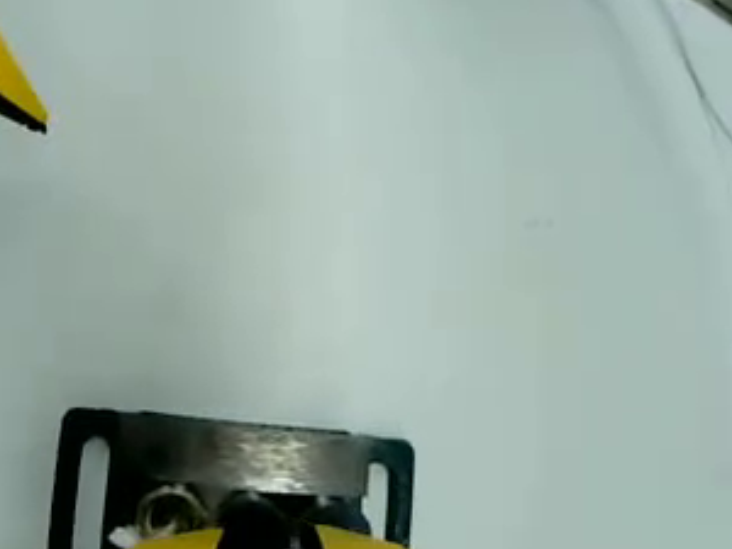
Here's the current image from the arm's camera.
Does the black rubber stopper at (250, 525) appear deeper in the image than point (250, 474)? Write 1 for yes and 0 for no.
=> 0
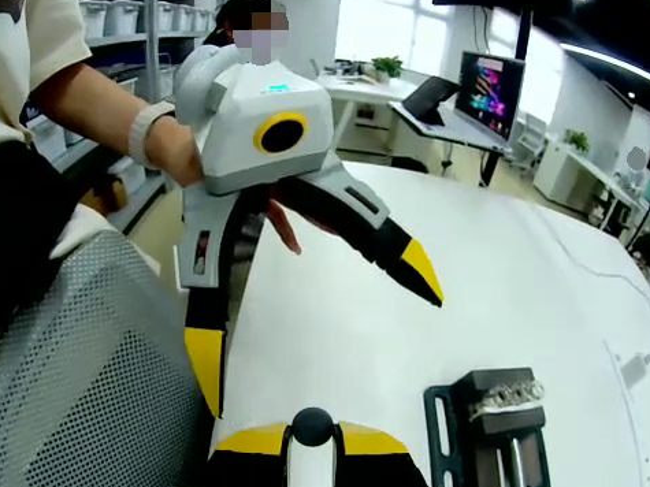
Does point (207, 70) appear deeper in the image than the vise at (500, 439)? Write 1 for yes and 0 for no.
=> 0
